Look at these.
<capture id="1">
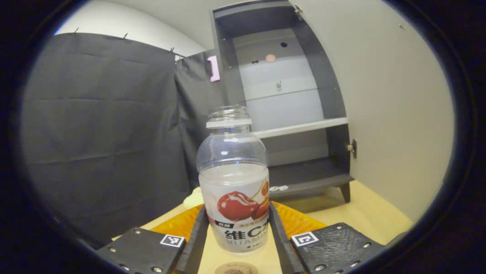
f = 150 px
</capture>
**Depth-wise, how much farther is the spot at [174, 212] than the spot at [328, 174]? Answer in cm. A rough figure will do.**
10 centimetres

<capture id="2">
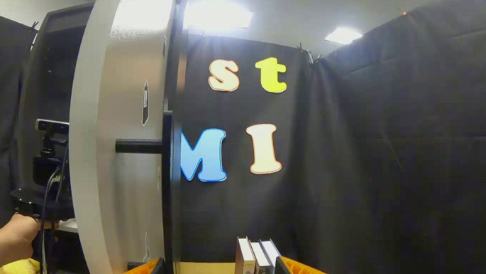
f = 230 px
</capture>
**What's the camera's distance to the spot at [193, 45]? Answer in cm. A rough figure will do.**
135 centimetres

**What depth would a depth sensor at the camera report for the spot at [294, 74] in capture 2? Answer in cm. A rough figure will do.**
138 centimetres

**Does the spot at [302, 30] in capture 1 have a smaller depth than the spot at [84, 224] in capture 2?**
no

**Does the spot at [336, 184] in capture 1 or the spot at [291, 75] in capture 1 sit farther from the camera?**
the spot at [291, 75] in capture 1

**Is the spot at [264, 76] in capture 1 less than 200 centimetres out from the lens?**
yes

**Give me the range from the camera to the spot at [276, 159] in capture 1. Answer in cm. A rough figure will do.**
69 centimetres

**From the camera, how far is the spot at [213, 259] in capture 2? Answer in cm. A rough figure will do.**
84 centimetres

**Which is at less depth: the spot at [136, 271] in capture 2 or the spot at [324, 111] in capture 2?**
the spot at [136, 271] in capture 2

